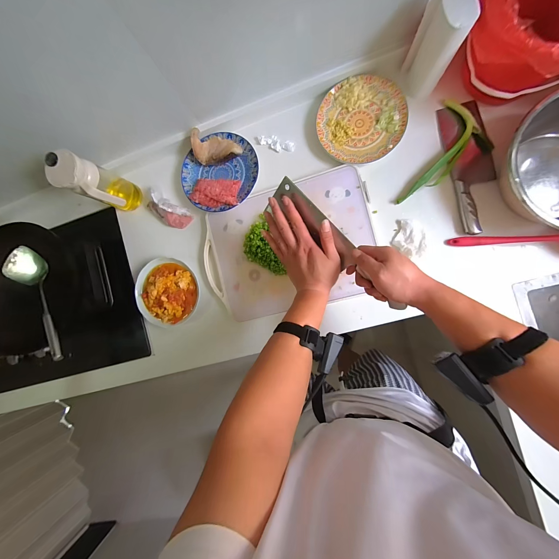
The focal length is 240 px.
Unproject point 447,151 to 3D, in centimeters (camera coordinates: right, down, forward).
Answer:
(38.6, -29.5, 55.5)

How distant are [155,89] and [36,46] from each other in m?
0.292

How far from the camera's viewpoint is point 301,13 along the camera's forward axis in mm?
547

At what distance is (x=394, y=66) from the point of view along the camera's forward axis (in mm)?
565

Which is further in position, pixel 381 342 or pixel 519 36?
pixel 381 342

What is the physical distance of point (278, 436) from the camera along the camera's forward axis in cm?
30.4

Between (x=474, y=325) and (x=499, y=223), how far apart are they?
459 mm

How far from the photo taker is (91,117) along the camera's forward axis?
2.603 ft

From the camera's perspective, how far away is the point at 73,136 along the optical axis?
2.540 feet

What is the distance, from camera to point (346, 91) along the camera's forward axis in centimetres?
57.8

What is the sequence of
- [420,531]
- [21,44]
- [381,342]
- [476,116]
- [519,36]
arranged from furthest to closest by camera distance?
[381,342] → [21,44] → [476,116] → [519,36] → [420,531]

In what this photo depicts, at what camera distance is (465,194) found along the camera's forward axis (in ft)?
1.816

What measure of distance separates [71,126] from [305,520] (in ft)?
3.683

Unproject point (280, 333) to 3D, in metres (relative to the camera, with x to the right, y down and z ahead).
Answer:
(0.002, 0.089, 0.400)

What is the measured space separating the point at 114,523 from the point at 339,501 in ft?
7.882

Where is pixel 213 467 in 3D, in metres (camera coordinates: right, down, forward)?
(-0.074, 0.211, 0.271)

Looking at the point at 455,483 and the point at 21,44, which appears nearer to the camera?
the point at 455,483

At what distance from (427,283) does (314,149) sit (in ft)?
1.441

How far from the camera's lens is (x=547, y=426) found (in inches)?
11.15

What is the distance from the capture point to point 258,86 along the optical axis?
0.617 m

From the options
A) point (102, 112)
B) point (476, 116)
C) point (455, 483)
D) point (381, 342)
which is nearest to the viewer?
point (455, 483)

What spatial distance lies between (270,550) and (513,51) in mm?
774

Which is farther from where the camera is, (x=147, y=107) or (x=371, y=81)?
(x=147, y=107)
